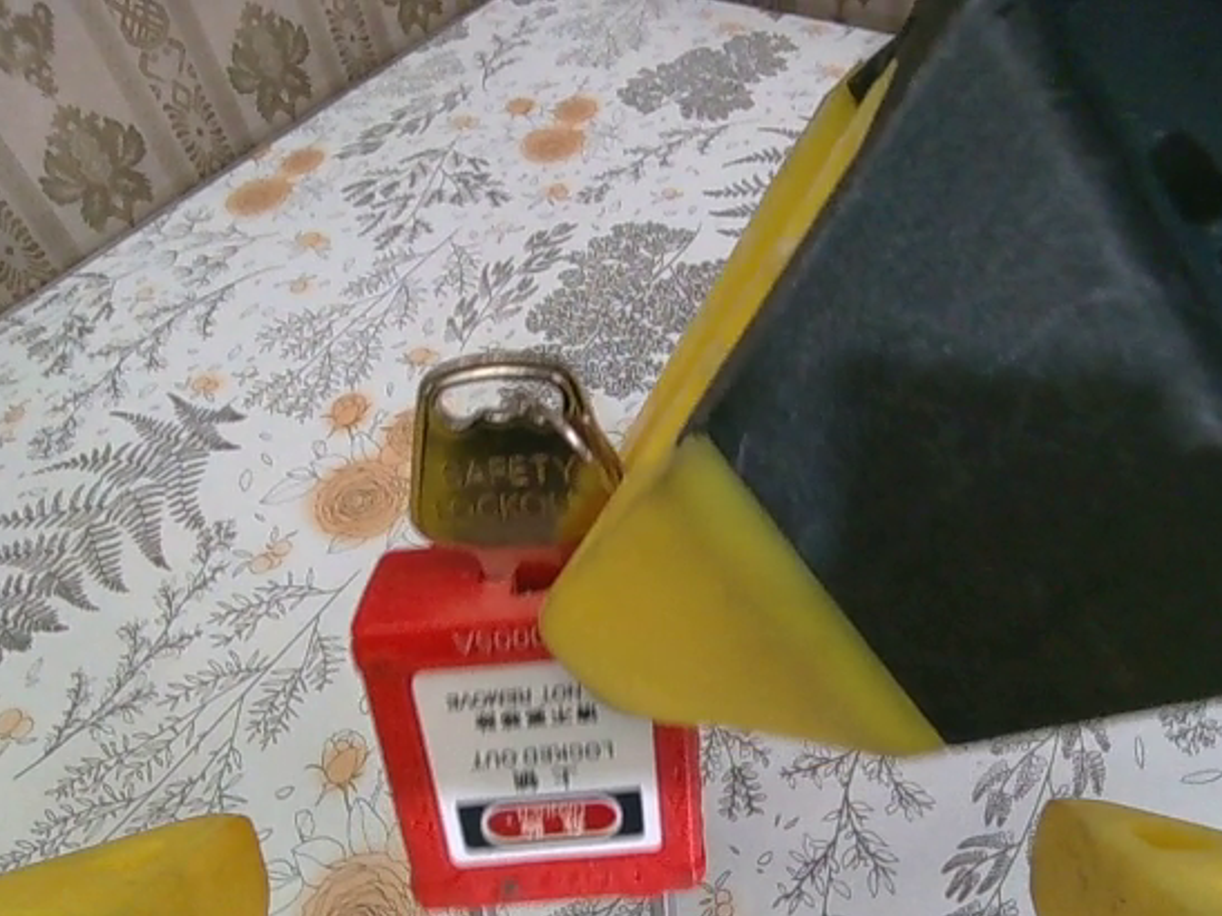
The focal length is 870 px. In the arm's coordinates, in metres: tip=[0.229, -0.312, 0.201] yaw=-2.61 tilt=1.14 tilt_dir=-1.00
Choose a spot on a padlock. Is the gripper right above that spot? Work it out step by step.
Padlock: pixel (535, 794)
Going straight down, the gripper lands at: (653, 906)
Error right in the image ≈ -0.014 m
Error up in the image ≈ 0.009 m
Image right, in the arm's axes = (cos(yaw), sin(yaw)) = (cos(-2.61), sin(-2.61)) = (-0.862, -0.507)
Image up, in the arm's axes = (-sin(yaw), cos(yaw)) = (0.507, -0.862)
Move = error right × image right + error up × image up = -0.014 × (-0.862, -0.507) + 0.009 × (0.507, -0.862) = (0.017, -0.001) m
New position = tip + move = (0.229, -0.312) + (0.017, -0.001) = (0.246, -0.313) m
Distance to move = √(0.017² + (-0.001)²) = 0.017 m
Lined up (within 0.02 m)? 0.017 < 0.02, so yes
